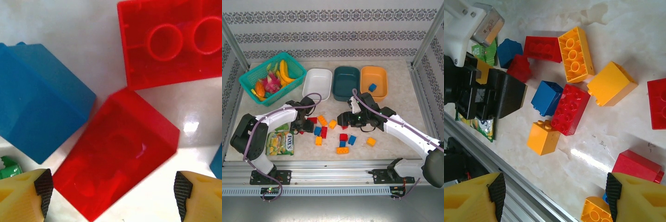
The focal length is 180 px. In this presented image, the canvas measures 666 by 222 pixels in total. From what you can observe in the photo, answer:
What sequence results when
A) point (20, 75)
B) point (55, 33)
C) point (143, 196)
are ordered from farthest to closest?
point (143, 196), point (55, 33), point (20, 75)

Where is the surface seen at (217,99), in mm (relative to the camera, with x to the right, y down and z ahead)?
(57, -6, 97)

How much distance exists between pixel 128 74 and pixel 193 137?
6.3 cm

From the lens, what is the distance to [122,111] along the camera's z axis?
0.225 feet

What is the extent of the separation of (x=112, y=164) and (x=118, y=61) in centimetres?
5.0

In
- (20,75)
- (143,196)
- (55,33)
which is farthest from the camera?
(143,196)

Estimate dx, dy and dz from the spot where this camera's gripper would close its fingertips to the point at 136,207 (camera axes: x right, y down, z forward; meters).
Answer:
(0.017, 0.034, 0.036)

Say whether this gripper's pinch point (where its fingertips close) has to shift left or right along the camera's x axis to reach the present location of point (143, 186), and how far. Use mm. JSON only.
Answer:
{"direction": "right", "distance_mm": 20}

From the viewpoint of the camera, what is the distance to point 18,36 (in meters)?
0.089

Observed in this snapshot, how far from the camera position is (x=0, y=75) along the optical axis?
0.212 feet

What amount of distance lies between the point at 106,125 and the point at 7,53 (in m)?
0.043

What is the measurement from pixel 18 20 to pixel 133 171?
8.8cm

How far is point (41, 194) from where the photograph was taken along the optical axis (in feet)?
0.269

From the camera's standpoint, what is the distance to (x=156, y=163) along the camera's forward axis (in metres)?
0.071

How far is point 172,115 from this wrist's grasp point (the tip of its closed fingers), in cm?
4.7

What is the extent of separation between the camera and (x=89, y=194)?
0.289ft

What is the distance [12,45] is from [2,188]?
67 millimetres

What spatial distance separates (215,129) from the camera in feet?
0.341

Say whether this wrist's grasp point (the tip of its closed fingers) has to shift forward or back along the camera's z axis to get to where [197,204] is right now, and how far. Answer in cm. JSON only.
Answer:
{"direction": "back", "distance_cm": 2.3}

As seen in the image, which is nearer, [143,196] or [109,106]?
[109,106]

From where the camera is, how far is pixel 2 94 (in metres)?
0.067

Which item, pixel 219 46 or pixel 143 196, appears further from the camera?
pixel 143 196

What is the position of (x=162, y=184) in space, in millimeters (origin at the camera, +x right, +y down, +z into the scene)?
(34, 49, 121)

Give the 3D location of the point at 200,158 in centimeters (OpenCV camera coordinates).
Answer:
(5.6, 3.0, 11.2)

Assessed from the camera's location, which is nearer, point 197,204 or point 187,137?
point 197,204

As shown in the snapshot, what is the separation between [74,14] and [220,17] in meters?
0.061

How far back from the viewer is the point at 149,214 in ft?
0.432
